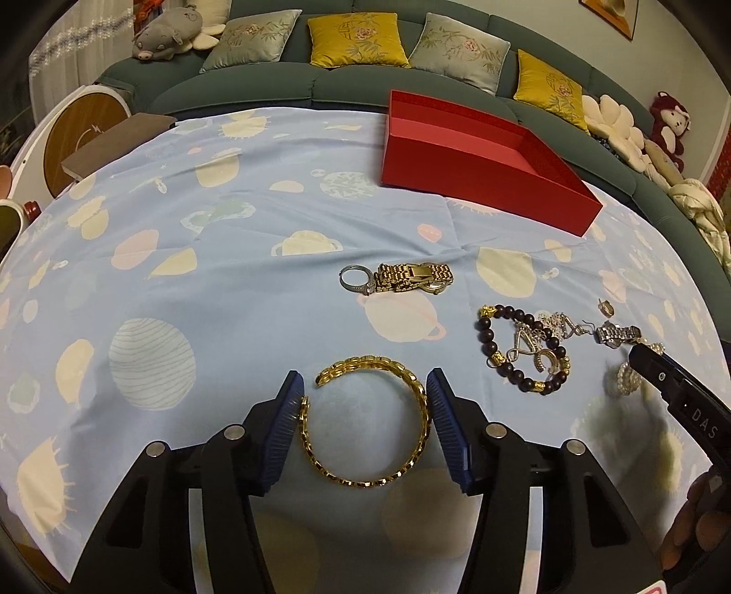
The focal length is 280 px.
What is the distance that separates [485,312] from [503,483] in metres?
0.120

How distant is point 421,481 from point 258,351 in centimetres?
9.9

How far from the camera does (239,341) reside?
0.440ft

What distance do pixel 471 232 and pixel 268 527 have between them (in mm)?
232

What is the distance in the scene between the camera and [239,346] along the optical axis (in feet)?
0.435

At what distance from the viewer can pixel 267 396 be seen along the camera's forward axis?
121 millimetres

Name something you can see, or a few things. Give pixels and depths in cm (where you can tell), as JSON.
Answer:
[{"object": "brown box", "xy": [114, 141]}, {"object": "gold chain bracelet", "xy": [365, 479]}, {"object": "gold watch", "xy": [413, 276], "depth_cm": 16.6}, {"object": "empty red box", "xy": [479, 182], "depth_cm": 22.1}, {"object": "blue patterned cloth", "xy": [205, 256], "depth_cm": 14.8}, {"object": "silver ring", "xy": [356, 278]}]

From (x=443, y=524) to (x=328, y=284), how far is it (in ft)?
0.458

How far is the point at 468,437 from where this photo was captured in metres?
0.071

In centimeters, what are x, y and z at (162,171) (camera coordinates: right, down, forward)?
(-23.7, -15.8, 23.7)

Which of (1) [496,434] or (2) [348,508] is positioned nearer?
(1) [496,434]

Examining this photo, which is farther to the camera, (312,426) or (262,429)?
(312,426)

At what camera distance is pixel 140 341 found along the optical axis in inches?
4.02

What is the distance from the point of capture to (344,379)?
0.132 meters

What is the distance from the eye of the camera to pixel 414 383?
4.99 inches

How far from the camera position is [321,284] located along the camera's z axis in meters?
0.162

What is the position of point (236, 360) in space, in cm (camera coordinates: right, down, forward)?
(-6.4, 2.6, 12.8)
